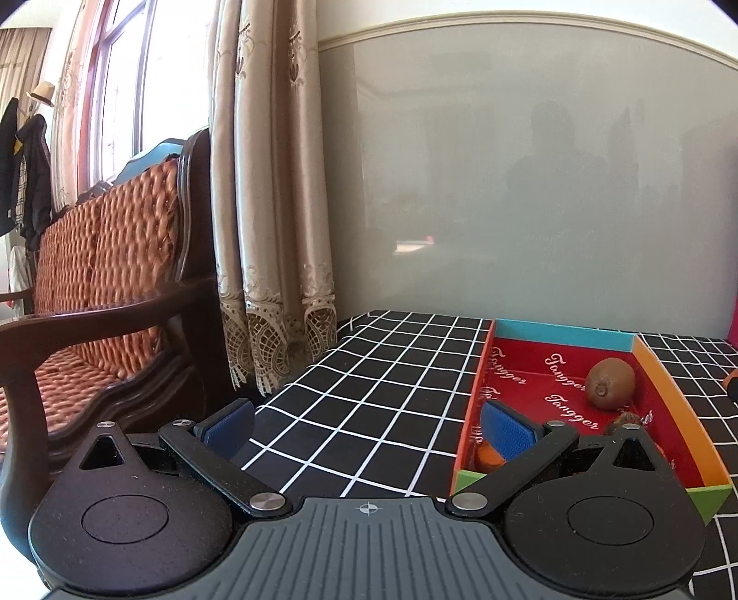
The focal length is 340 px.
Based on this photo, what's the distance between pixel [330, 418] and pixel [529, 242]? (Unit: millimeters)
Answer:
416 mm.
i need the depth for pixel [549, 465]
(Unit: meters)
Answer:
0.070 m.
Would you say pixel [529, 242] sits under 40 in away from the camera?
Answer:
Yep.
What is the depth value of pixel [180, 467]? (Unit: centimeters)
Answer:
7.4 cm.
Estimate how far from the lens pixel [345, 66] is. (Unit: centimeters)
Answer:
52.5 cm.
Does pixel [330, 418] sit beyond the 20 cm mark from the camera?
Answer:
Yep.
